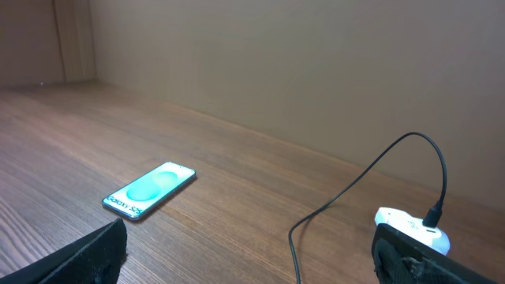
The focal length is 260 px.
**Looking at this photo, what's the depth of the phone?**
approximately 14.5 inches

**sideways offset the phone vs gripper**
left: 6.6 inches

